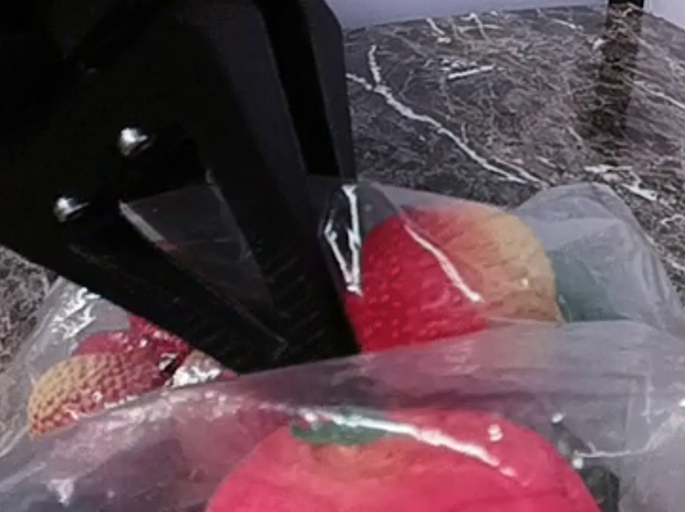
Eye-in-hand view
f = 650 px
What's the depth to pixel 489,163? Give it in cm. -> 34.3 cm
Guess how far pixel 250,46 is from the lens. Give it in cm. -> 10.2 cm
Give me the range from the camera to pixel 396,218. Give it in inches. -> 4.7 in
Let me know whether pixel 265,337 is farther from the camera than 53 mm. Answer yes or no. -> yes
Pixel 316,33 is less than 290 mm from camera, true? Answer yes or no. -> yes
